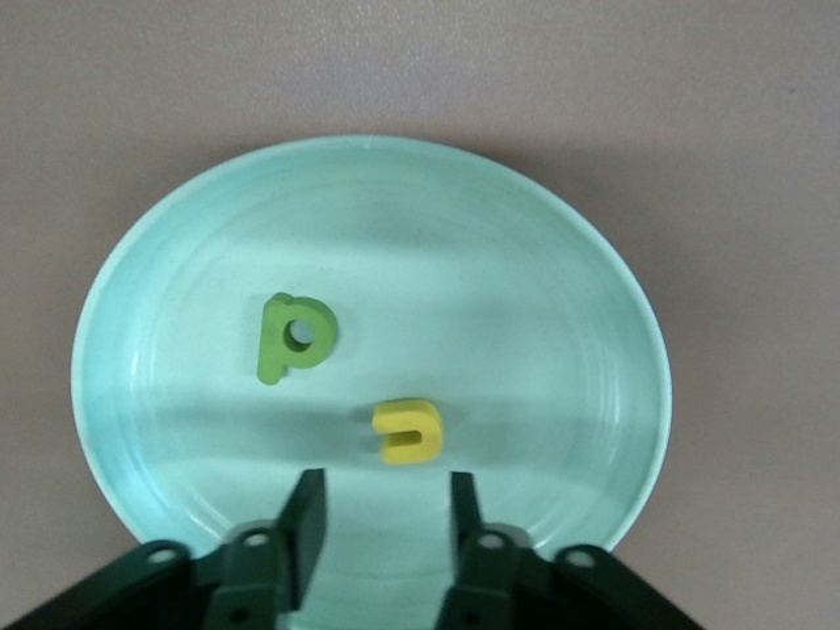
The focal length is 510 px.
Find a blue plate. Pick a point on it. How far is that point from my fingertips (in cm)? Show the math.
Where the fingertips would meet: pixel (389, 502), depth ≈ 16.4 cm
Blue plate: pixel (482, 302), depth ≈ 17.1 cm
Forward = object depth − fingertip depth = 17.1 − 16.4 = 0.7 cm
Right of the fingertips ≈ 3.1 cm
Down from the fingertips ≈ -6.5 cm
Total distance = √(forward² + right² + down²) = √(0.7² + 3.1² + (-6.5)²) = 7.2 cm
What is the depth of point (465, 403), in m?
0.19
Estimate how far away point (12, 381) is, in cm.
19.2
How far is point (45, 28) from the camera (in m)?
0.15
